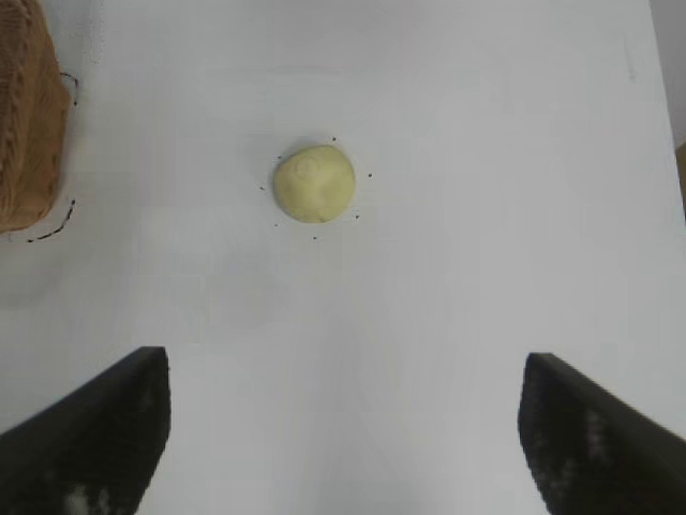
[request] Give me the range from the camera to point [279, 452]. Tell me briefly.
[reply] Close to 39.7 centimeters.
[request] distance from camera to point [45, 226]? Tell me briefly.
[reply] 45.5 centimeters, roughly.
[request] point [464, 165] or point [341, 459] nearer to camera
Tell me briefly.
[reply] point [341, 459]
[request] Point [420, 362] is how far from the camera? Tell me briefly.
[reply] Point [420, 362] sits about 41.2 centimeters away.
